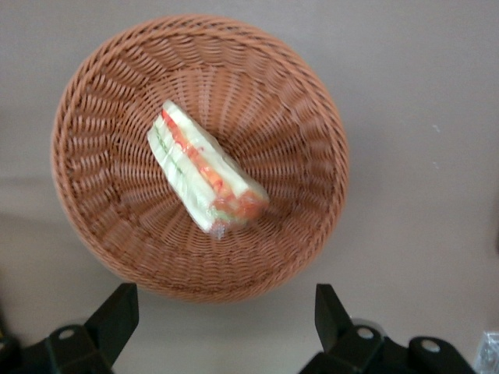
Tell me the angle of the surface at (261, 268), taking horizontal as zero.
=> 64°.
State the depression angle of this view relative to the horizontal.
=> 71°.
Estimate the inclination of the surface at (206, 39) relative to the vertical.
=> 28°.
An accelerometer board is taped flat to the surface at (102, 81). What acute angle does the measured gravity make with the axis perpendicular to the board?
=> 59°.
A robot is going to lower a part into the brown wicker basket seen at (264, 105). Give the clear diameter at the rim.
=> 0.272 meters.
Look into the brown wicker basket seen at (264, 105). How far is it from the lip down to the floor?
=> 0.044 meters.
